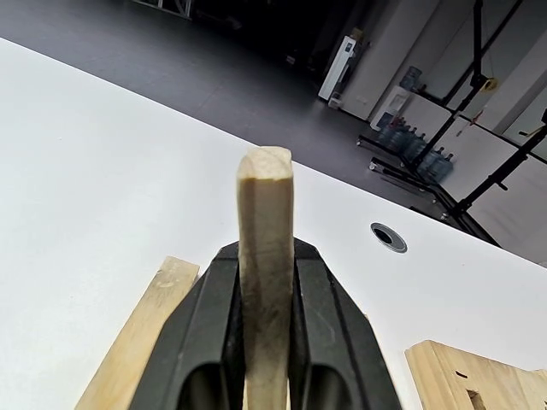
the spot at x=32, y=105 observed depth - 28 cm
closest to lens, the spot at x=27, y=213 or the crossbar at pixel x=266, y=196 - the crossbar at pixel x=266, y=196
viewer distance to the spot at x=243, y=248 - 6 cm
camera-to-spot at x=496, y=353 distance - 28 cm
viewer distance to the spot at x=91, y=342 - 14 cm
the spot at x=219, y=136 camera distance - 40 cm
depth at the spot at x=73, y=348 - 14 cm
